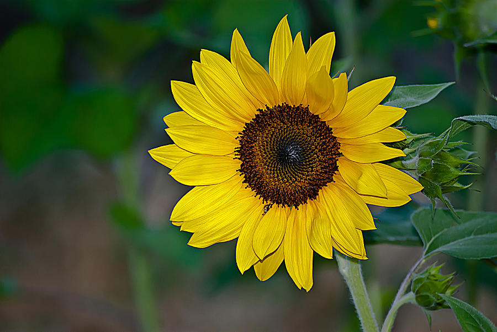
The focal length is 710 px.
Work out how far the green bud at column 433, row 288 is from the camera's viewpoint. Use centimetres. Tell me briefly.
Somewhere near 34.5 cm.
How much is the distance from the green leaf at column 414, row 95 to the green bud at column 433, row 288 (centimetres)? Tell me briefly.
Best guess: 9.5 cm.
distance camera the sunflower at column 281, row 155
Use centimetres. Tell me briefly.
Close to 37.7 cm.
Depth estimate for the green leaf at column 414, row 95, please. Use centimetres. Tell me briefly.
About 34.0 cm from the camera.
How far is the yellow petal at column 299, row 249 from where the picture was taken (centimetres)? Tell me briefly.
Looks like 35.3 cm.
